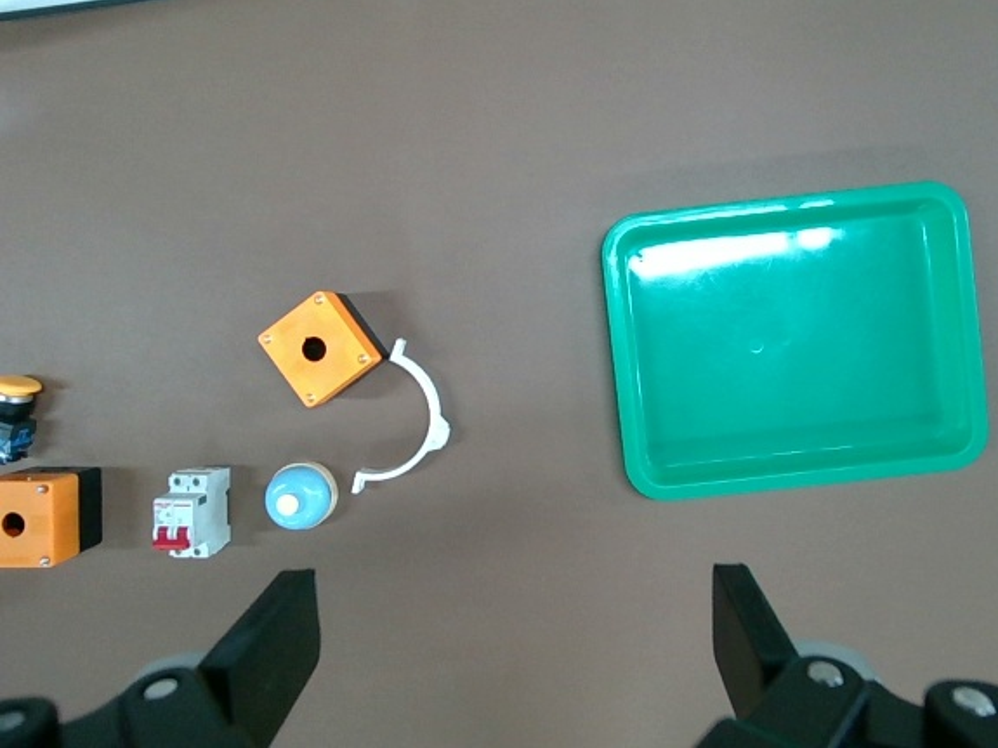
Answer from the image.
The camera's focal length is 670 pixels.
Prompt: Tell me how wide the green tray is. Give it in inches.
Response: 13.3

Prompt: What's the camera depth reading for the green tray, in inches?
Response: 24.3

